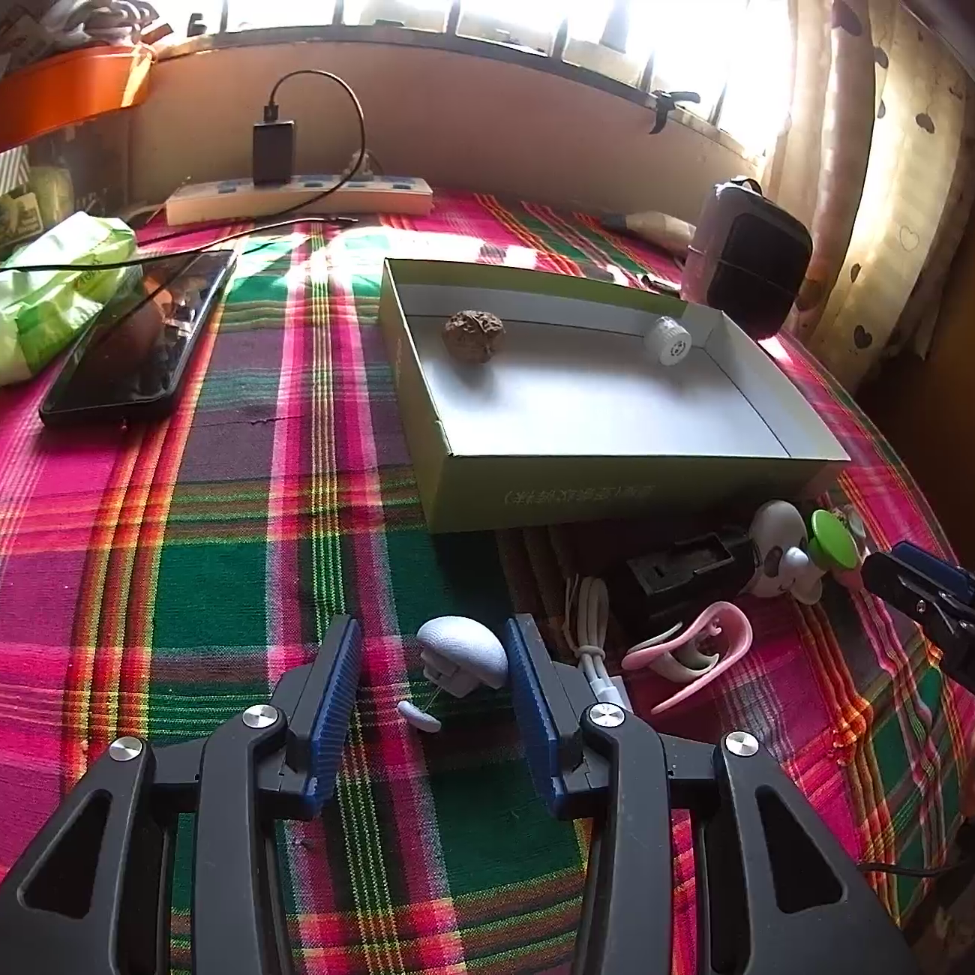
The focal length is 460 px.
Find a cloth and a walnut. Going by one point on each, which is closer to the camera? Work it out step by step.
Cloth: at (100, 583), depth ≈ 12.2 cm
Walnut: at (470, 333), depth ≈ 19.8 cm
Compare the depths: 12.2 < 19.8
Answer: cloth
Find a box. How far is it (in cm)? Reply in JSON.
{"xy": [571, 424], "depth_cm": 19.9}
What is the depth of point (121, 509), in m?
0.140
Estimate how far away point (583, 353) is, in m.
0.241
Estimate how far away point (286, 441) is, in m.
0.171
